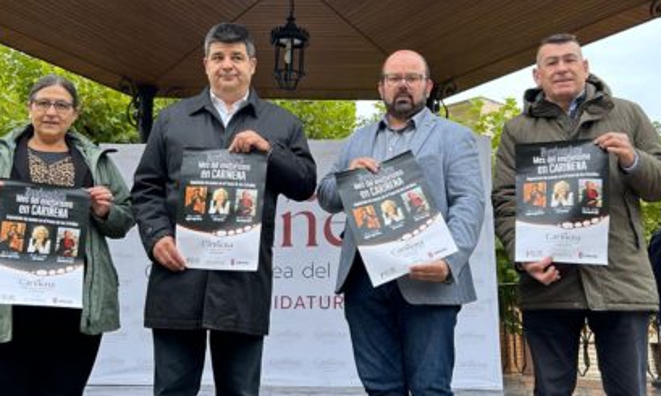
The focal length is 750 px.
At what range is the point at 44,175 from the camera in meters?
3.08

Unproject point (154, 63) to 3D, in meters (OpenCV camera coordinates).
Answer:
(-1.78, -1.35, 7.50)

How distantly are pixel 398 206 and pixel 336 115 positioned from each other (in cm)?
1809

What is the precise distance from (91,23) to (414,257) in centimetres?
462

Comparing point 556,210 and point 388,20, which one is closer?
point 556,210

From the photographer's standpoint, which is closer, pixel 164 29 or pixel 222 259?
pixel 222 259

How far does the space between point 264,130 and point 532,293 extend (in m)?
1.27

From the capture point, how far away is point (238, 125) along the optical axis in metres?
3.01

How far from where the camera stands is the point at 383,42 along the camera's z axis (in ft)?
23.4

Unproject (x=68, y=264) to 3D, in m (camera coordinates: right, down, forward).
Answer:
(-1.03, 0.26, 2.91)

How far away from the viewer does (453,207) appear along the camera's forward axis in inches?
119

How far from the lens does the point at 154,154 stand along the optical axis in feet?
9.81

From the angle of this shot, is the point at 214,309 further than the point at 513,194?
No

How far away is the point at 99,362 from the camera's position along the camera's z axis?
240 inches

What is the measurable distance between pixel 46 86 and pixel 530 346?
2274 mm

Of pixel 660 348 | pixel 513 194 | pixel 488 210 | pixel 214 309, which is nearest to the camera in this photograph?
pixel 214 309

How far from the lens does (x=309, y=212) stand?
6.24 m

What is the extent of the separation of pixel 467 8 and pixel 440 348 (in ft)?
13.3

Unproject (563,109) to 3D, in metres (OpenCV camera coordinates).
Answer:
(0.99, -0.38, 3.28)

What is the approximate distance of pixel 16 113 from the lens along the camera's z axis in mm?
14137

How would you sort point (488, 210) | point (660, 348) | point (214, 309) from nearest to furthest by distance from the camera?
1. point (214, 309)
2. point (488, 210)
3. point (660, 348)

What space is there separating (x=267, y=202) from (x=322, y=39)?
442 centimetres

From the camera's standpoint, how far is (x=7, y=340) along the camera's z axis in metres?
2.82
